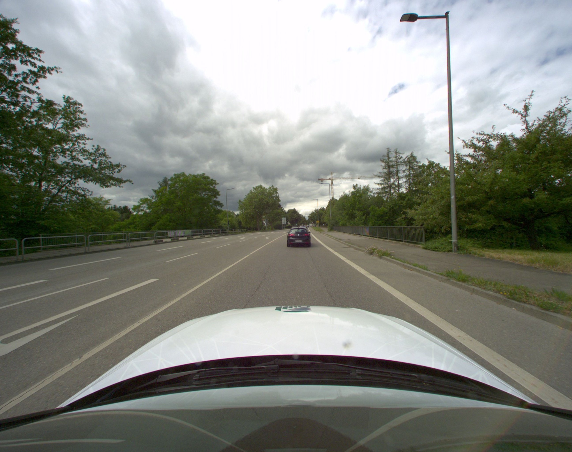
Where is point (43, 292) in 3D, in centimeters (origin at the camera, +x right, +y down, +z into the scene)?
(-585, 159, 507)

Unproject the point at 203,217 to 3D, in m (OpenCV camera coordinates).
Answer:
(-16.63, -1.30, 41.17)

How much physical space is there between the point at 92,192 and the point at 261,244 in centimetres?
1892

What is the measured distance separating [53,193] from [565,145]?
34147mm

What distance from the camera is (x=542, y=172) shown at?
816cm

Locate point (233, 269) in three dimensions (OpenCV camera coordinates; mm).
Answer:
(-1994, 1561, 7532)

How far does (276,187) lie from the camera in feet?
225

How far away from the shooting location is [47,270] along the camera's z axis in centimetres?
786

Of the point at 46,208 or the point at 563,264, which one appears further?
the point at 46,208

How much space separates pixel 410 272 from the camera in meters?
6.73

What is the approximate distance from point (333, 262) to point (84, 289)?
7.61 meters

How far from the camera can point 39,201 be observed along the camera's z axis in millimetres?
16197

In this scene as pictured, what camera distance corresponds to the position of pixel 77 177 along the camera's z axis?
65.0ft

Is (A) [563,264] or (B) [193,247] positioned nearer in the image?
(A) [563,264]

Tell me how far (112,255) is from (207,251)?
4.84 m

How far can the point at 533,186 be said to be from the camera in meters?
9.41

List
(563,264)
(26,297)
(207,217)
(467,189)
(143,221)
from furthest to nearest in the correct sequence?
1. (207,217)
2. (143,221)
3. (467,189)
4. (563,264)
5. (26,297)

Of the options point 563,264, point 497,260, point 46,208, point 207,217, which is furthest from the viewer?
point 207,217

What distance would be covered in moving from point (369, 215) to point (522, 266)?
1278 inches

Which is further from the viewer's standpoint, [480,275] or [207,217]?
[207,217]

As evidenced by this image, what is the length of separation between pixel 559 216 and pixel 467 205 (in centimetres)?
581

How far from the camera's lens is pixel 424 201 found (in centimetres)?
1509

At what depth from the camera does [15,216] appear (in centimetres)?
1519
